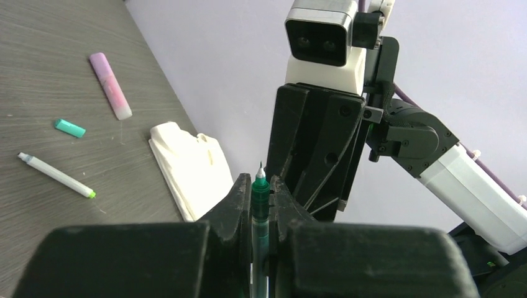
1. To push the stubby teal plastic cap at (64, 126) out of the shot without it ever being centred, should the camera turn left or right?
right
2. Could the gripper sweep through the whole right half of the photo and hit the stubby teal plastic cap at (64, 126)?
no
